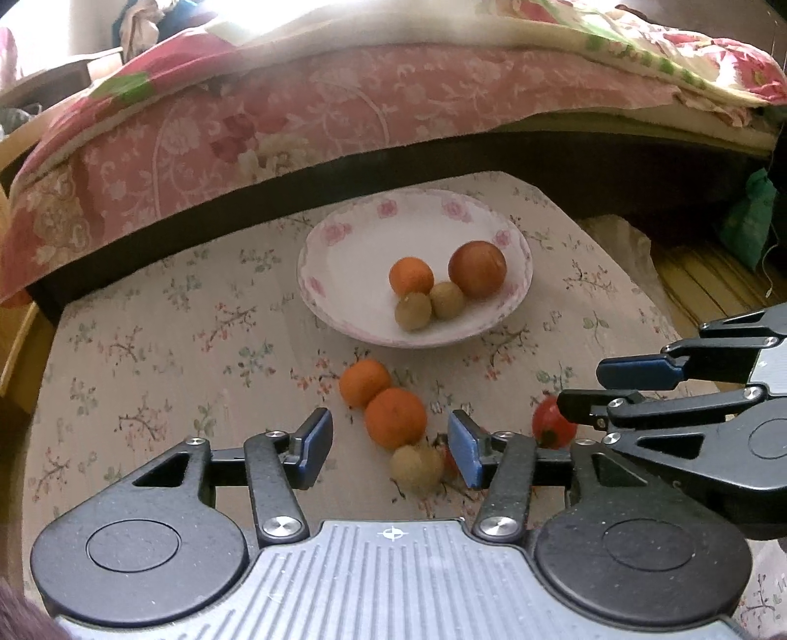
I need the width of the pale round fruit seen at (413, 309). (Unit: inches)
Approximately 1.0 in
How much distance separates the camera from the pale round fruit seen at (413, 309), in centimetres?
Approximately 25.0 cm
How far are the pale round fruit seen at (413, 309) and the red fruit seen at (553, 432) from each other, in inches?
Approximately 4.8 in
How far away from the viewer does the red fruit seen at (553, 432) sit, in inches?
Approximately 7.5 in
